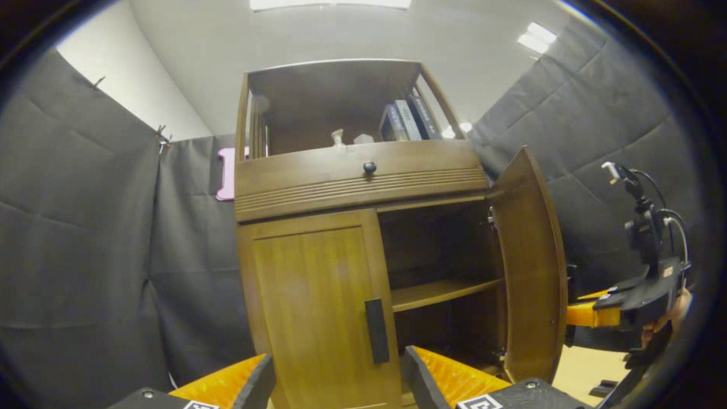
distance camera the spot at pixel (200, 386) Around 2.5 in.
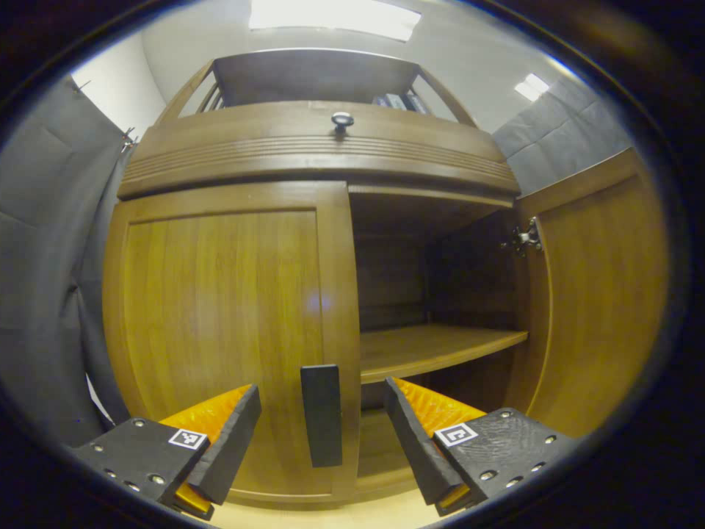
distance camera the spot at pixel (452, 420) Around 3.1 in.
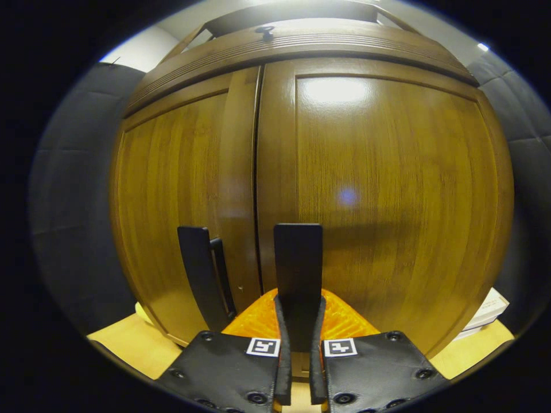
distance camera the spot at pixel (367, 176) Around 5.3 in.
